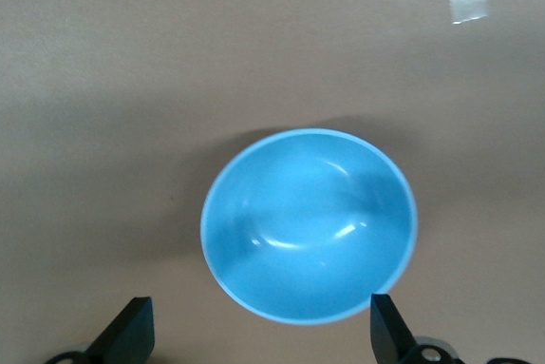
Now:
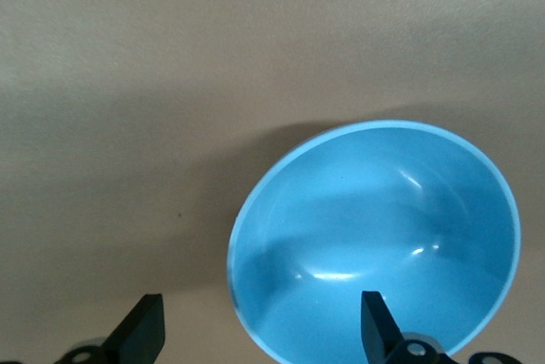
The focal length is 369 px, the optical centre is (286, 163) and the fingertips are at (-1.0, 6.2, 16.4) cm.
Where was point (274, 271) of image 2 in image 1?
[239, 239]
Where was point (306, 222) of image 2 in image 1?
[264, 202]
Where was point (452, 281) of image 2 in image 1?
[377, 247]
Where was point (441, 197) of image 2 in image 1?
[366, 185]
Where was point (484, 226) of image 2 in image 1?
[396, 206]
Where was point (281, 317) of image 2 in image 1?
[243, 273]
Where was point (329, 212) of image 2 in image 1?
[283, 194]
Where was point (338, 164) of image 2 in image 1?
[288, 159]
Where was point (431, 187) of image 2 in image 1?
[359, 177]
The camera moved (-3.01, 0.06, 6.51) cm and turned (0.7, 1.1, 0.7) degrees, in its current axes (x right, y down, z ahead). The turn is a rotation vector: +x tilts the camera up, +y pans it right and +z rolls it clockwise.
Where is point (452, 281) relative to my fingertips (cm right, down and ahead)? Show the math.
Same point in image 1: (377, 247)
Lens distortion: small
Without the rotation = (377, 247) rotated by (-0.7, -1.1, -0.7) degrees = (371, 250)
Parallax in x = 371 - 452 = -81 px
Pixels from centre = 371 - 286 = 85 px
Depth = (focal length × move right - pixels from centre × move ahead) / parallax = (369 × (-3.01) - 85 × 6.51) / (-81) = (-1110.69 - 553.35) / (-81) = -1664.04 / (-81) = 20.5 cm
Right of the camera = (x - centre x) × depth / focal length = (452 - 286) × 20.5 / 369 = 9.2 cm
Down from the camera = (y - centre y) × depth / focal length = (281 - 163) × 20.5 / 369 = 6.6 cm
From the fingertips = (right, down, depth) - fingertips = (9.2, 6.6, 20.5) - (-1.0, 6.2, 16.4) = (10.2, 0.4, 4.1) cm
Between the fingers? no
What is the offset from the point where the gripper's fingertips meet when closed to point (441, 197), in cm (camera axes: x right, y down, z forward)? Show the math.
Same point in image 1: (366, 185)
Lens distortion: small
Without the rotation = (366, 185) rotated by (-0.7, -1.1, -0.7) degrees = (359, 188)
Parallax in x = 359 - 441 = -82 px
Pixels from centre = 359 - 286 = 73 px
Depth = (focal length × move right - pixels from centre × move ahead) / parallax = (369 × (-3.01) - 73 × 6.51) / (-82) = (-1110.69 - 475.23) / (-82) = -1585.92 / (-82) = 19.3 cm
Right of the camera = (x - centre x) × depth / focal length = (441 - 286) × 19.3 / 369 = 8.1 cm
Down from the camera = (y - centre y) × depth / focal length = (197 - 163) × 19.3 / 369 = 1.8 cm
From the fingertips = (right, down, depth) - fingertips = (8.1, 1.8, 19.3) - (-1.0, 6.2, 16.4) = (9.1, -4.4, 2.9) cm
Between the fingers? no
